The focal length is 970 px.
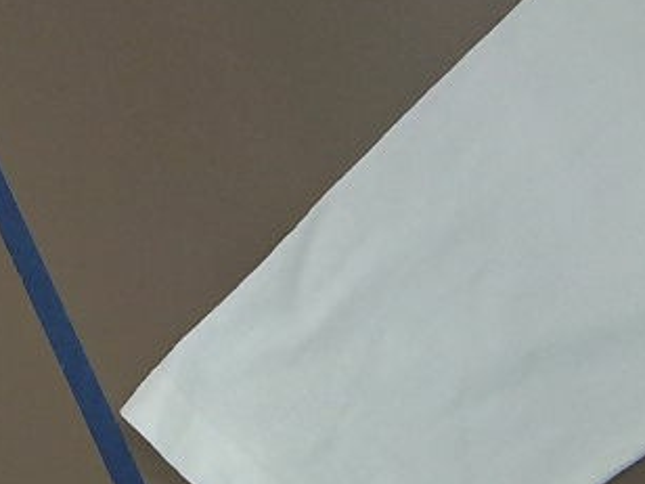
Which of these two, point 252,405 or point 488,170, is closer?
point 252,405

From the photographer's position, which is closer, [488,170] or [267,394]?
[267,394]

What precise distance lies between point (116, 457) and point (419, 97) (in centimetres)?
17.4

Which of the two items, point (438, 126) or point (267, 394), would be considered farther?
point (438, 126)

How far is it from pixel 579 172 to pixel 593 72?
40 millimetres

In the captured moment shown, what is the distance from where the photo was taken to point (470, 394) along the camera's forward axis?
350 millimetres

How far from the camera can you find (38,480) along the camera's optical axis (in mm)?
330

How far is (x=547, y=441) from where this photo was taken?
0.350 metres

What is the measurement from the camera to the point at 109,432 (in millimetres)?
336

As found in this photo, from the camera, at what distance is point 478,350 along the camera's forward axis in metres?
0.354

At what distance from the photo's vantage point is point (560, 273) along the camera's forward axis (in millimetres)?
364

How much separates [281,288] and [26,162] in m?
0.105

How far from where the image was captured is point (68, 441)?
33.4 cm

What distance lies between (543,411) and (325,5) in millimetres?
170

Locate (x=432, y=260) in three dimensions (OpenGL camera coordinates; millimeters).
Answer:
(39, -7, -359)

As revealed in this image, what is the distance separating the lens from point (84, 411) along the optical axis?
1.104ft

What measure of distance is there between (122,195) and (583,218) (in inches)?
6.59

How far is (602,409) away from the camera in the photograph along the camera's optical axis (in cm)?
35.5

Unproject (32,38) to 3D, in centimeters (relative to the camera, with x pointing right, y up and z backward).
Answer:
(-10.9, 7.7, -36.3)

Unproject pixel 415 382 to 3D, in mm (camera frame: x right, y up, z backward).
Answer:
(32, -50, -349)
